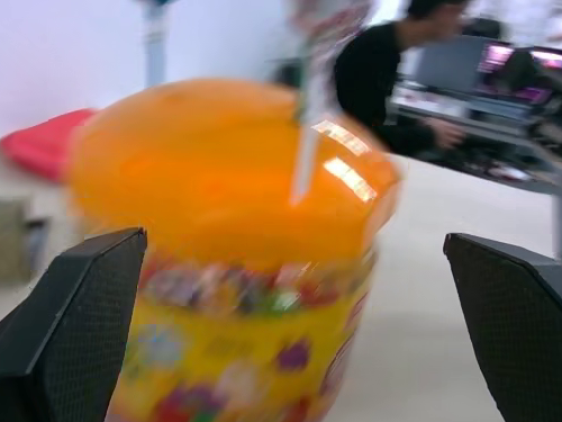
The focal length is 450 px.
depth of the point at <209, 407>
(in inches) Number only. 5.9
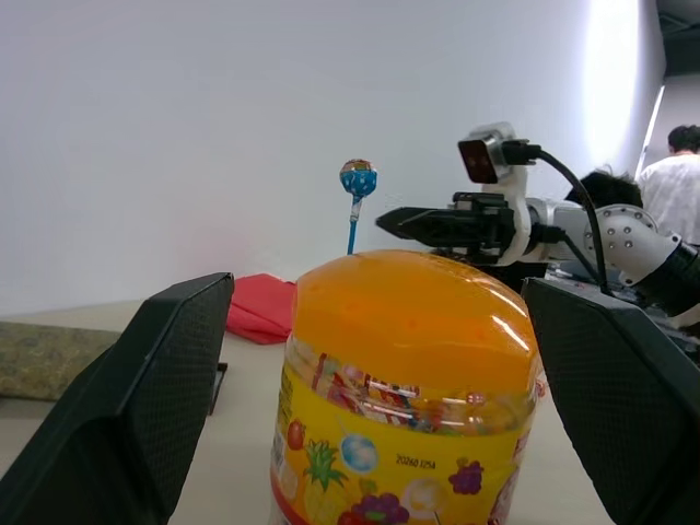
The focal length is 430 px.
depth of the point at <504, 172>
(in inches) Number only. 13.2
